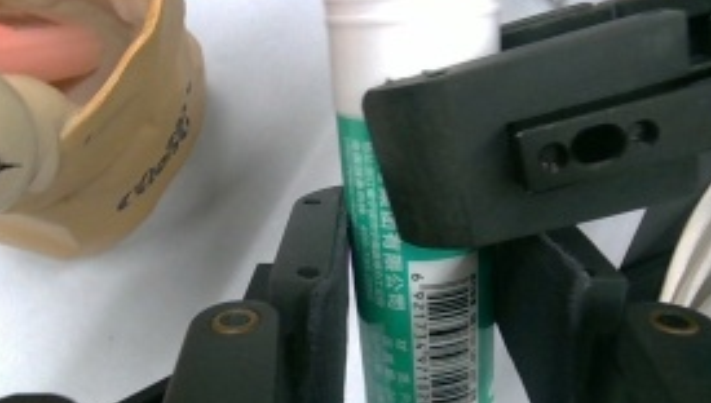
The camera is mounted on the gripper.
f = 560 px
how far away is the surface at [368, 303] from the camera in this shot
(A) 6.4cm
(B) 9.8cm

(B)

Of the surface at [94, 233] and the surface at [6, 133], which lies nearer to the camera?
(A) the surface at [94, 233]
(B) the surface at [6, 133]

(B)

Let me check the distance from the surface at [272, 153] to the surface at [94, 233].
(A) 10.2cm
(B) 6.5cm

(B)

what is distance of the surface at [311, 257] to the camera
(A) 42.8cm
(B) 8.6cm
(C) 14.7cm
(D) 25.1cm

(B)

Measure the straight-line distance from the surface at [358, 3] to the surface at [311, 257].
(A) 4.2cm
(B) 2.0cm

(A)

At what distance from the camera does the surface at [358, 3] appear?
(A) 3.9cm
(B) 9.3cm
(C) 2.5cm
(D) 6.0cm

(B)

